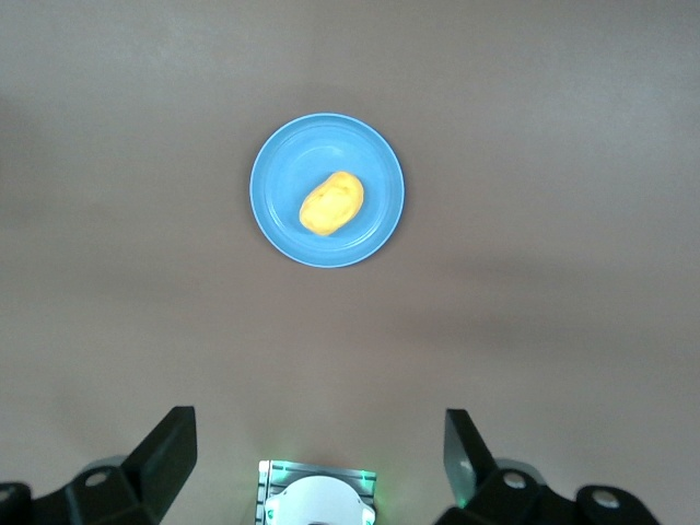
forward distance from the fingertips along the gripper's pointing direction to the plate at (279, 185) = 41 cm
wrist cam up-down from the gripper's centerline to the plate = Up 12 cm
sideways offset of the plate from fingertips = Left 8 cm
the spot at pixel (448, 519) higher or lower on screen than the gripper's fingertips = Lower
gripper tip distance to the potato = 38 cm
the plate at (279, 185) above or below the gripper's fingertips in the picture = Above
